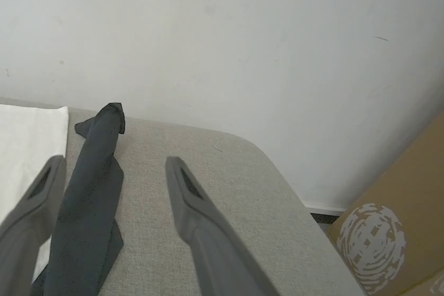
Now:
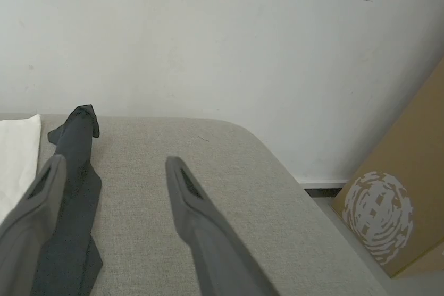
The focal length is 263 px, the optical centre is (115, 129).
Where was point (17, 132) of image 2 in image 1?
[46, 120]
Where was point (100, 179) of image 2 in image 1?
[122, 172]
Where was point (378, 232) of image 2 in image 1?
[370, 262]
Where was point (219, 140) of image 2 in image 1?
[232, 152]
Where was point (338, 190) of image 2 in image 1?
[335, 218]
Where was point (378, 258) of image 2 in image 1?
[367, 287]
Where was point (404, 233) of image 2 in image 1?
[395, 265]
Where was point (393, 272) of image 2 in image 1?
out of view
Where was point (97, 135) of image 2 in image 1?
[122, 131]
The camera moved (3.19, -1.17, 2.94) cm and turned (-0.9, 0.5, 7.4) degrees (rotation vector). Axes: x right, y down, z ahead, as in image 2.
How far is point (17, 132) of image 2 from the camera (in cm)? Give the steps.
In image 1: (46, 120)
Lens distortion: small
Corrected for the turn = (46, 120) rotated by (0.9, -0.5, -7.4) degrees = (43, 125)
Parallax in x = 43 − 17 = 26 px
Pixels from centre = 43 − 115 = -72 px
Depth = (focal length × move right − pixels from centre × move ahead) ÷ parallax = (263 × 3.19 − (-72) × 2.94) ÷ 26 = (838.97 − (-211.68)) ÷ 26 = 1050.65 ÷ 26 = 40.4 cm
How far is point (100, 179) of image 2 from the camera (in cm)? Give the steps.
In image 1: (122, 172)
Lens distortion: small
Corrected for the turn = (122, 172) rotated by (0.9, -0.5, -7.4) degrees = (125, 167)
Parallax in x = 125 − 100 = 25 px
Pixels from centre = 125 − 115 = 10 px
Depth = (focal length × move right − pixels from centre × move ahead) ÷ parallax = (263 × 3.19 − 10 × 2.94) ÷ 25 = (838.97 − 29.4) ÷ 25 = 809.57 ÷ 25 = 32.4 cm
